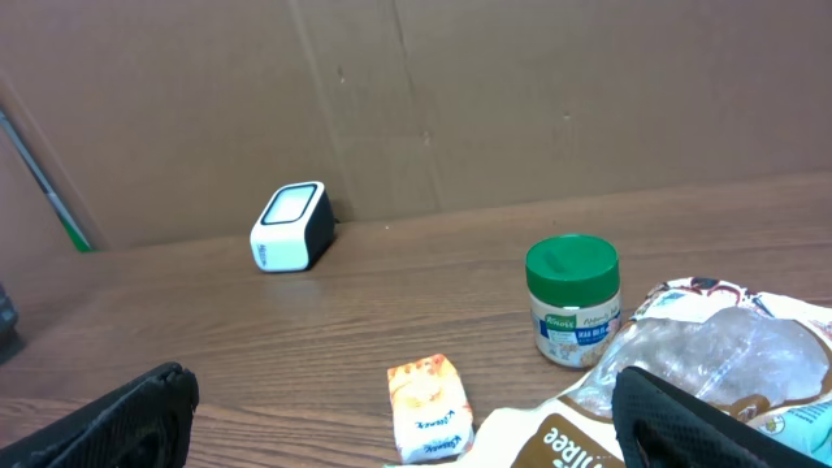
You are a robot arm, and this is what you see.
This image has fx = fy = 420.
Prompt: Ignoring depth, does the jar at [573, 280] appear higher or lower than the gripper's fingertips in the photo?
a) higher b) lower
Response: a

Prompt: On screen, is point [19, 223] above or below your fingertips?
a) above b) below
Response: a

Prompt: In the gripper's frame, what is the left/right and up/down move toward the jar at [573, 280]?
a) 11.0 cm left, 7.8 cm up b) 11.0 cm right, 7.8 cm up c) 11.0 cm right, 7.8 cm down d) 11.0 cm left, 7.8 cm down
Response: c

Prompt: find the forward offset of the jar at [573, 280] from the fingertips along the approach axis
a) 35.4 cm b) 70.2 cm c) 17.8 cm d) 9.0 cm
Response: c

